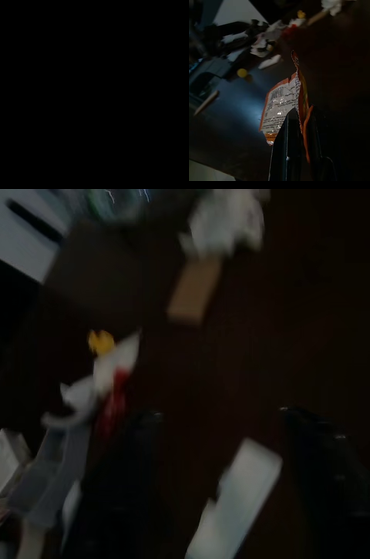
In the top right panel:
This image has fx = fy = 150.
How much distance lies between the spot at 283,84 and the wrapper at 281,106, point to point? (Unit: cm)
2.7
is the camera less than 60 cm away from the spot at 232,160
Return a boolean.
true
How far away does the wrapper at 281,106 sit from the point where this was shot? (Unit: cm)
14.3
